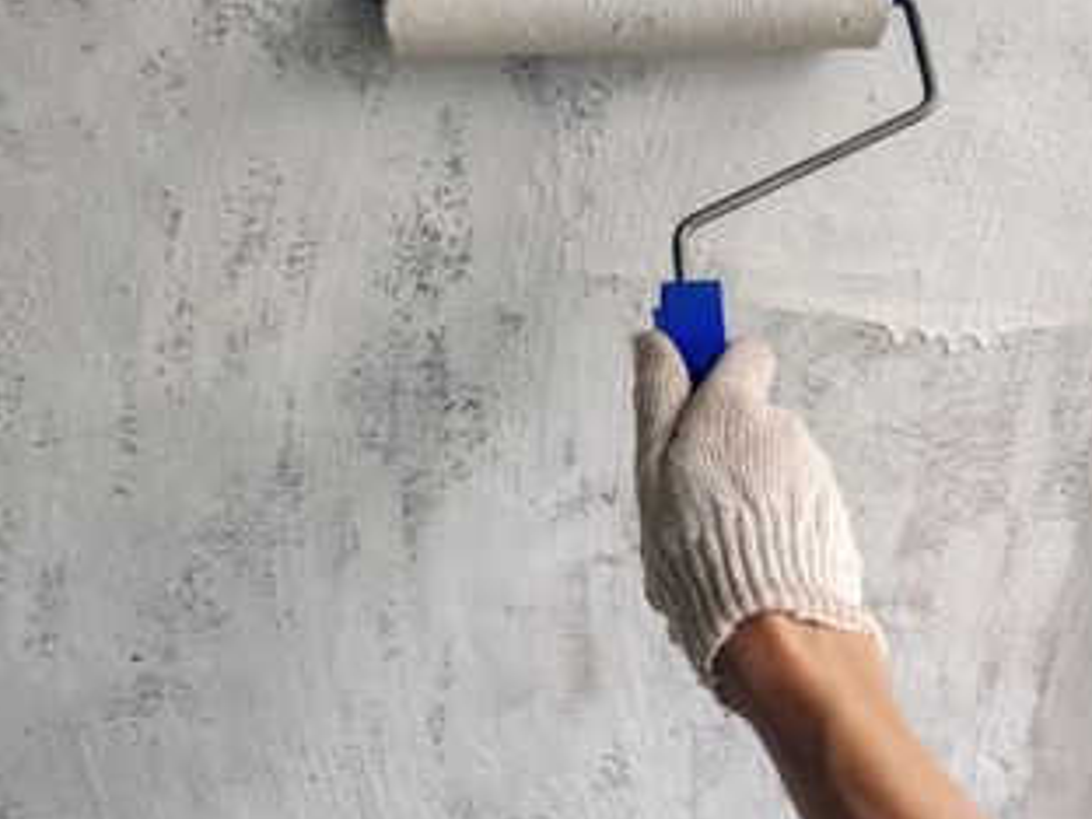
In the real scene, the glove cuff at x=768, y=582 and the knitted white glove at x=736, y=505 are separated by 36 mm, point to point.
The vector from the paint roller at x=659, y=26 to the surface at x=386, y=579 has a length of 324 mm.
The Euclidean distance from the surface at x=694, y=502 to the surface at x=817, y=117 measures 214 mm.
By my estimate, the glove cuff at x=768, y=582 is 997 mm from the camera.
